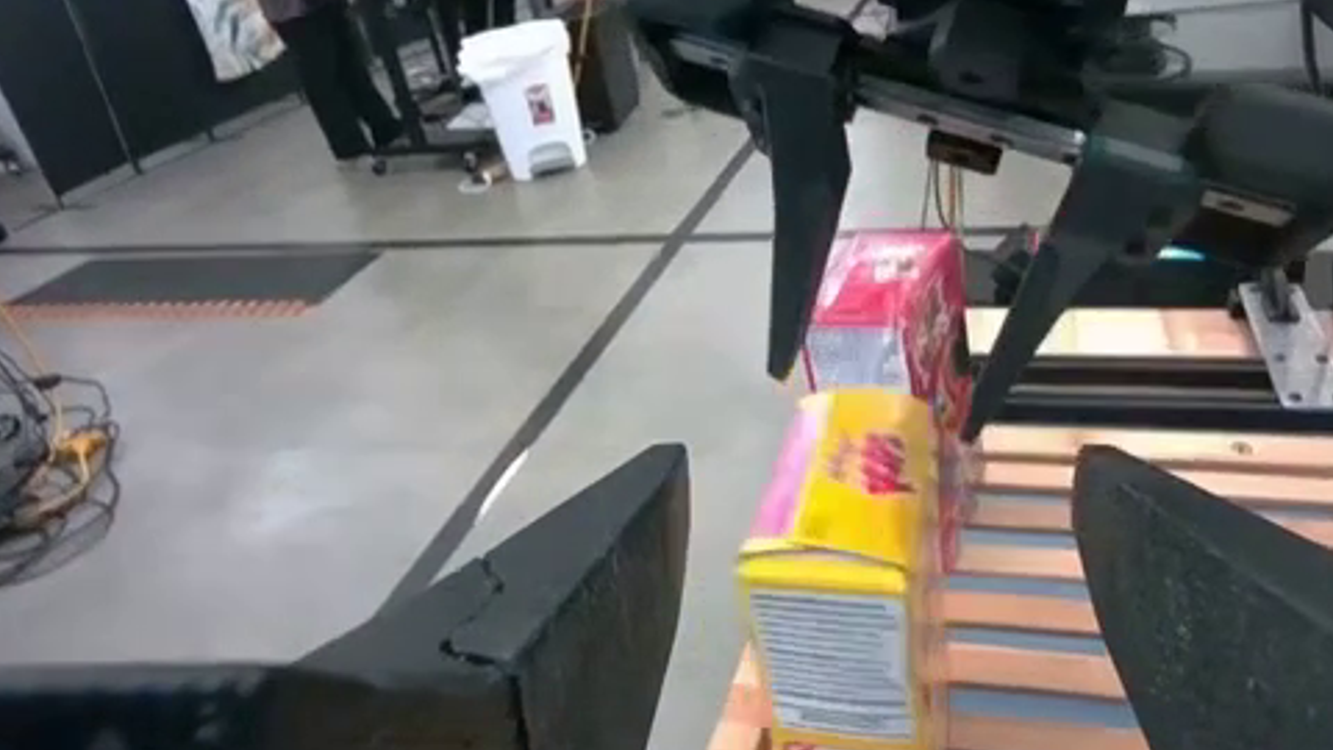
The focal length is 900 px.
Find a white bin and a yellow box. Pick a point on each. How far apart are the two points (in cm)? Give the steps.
White bin: pixel (512, 62), depth ≈ 385.0 cm
Yellow box: pixel (840, 581), depth ≈ 20.3 cm
Offset in the image plane ≈ 172.5 cm
Depth offset = 385.0 − 20.3 = 364.7 cm
Straight-line distance = √(offset in the image plane² + depth offset²) = √(172.5² + 364.7²) = 403.4 cm
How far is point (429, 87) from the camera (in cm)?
466.1
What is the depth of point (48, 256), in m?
4.028
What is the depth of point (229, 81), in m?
5.342
